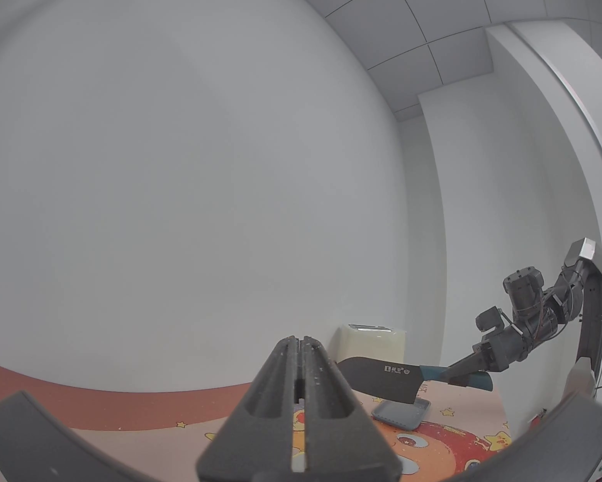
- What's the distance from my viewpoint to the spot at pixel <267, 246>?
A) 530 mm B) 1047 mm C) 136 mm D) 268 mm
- A
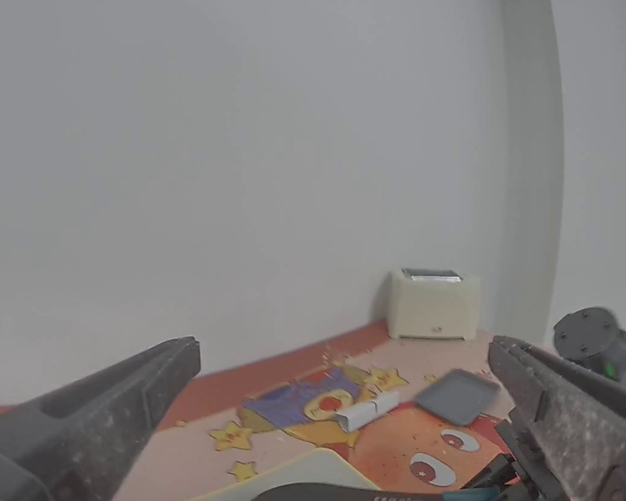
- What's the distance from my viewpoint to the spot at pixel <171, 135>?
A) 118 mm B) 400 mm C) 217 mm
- B
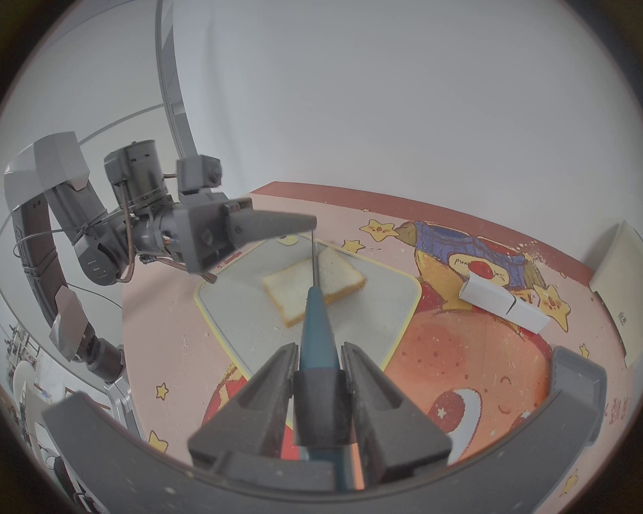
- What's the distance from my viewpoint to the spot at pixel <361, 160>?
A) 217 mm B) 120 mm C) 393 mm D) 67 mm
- C
